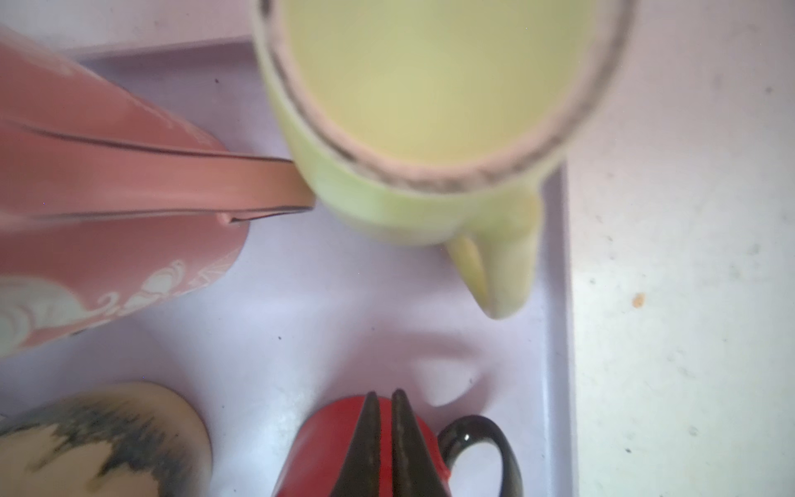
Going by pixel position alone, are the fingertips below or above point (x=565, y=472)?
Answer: above
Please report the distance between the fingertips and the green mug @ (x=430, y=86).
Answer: 3.6 in
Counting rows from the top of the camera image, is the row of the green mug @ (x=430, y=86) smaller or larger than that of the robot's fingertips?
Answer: smaller
